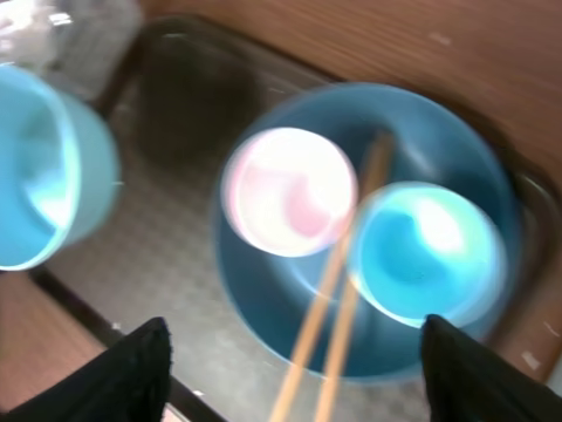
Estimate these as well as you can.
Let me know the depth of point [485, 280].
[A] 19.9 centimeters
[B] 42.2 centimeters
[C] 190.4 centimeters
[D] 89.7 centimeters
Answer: A
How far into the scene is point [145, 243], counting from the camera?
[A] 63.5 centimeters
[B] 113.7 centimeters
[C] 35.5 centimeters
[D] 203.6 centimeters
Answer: C
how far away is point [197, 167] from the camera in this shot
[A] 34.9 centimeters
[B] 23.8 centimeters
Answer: A
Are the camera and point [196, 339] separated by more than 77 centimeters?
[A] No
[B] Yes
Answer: A
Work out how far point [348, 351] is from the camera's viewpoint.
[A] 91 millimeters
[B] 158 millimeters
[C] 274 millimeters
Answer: C
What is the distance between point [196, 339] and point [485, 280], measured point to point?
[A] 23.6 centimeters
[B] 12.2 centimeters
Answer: A
